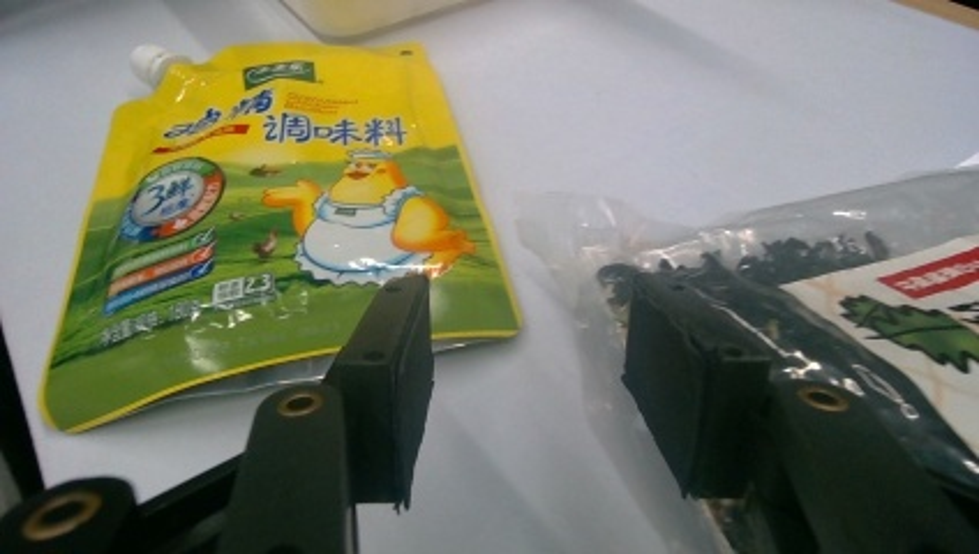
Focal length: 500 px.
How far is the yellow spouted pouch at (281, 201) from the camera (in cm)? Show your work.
Physical span ~ 14.9 cm
Endpoints: (76, 247), (466, 161)
Span in the image = sqrt((466 - 76)**2 + (247 - 161)**2) = 399 px
Depth = focal length * physical span / span in the image = 500 * 14.9 / 399 = 18.7 cm
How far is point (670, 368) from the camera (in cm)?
8.1
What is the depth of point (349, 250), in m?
0.17
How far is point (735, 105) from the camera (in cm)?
25.9
